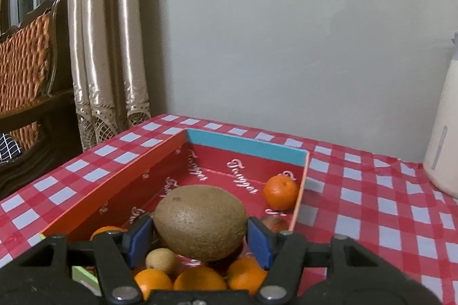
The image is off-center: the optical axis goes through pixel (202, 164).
Operator: Tell me the x, y and z of the brown kiwi as seen from the camera, in millimeters, with x right, y down, z forward.
Robot: (0, 29, 119)
